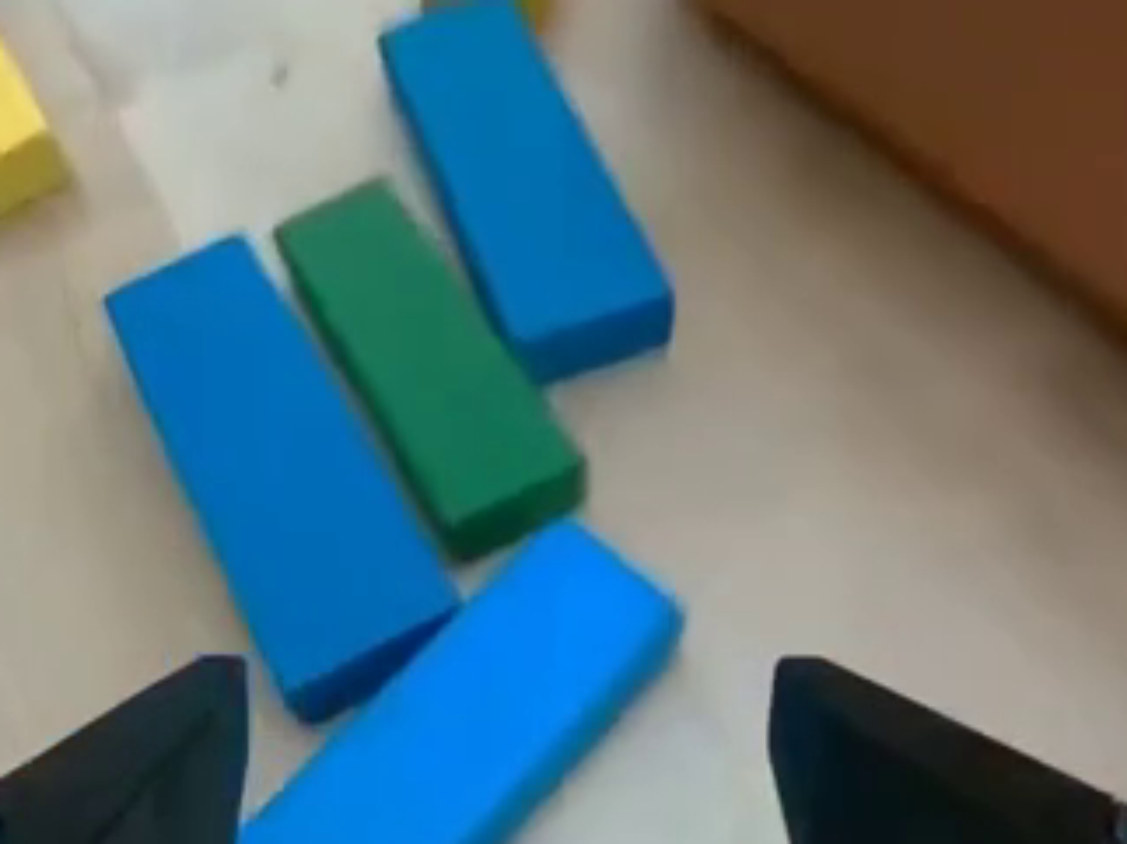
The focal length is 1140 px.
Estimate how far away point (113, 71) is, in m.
0.27
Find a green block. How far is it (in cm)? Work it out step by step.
Location: (484, 450)
Endpoints: (364, 402), (488, 330)
Span in pixels = √((488 − 364)² + (402 − 330)²) = 143 px
Real span ≈ 2.4 cm
Distance from the camera = focal length × real span ÷ span in pixels = 1140 × 2.4 ÷ 143 = 19.1 cm
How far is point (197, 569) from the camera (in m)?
0.19
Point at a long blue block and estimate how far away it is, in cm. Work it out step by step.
Location: (561, 264)
Endpoints: (448, 221), (595, 156)
Span in pixels = √((595 − 448)² + (221 − 156)²) = 161 px
Real span ≈ 3.0 cm
Distance from the camera = focal length × real span ÷ span in pixels = 1140 × 3.0 ÷ 161 = 21.2 cm
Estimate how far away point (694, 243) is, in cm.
21.0
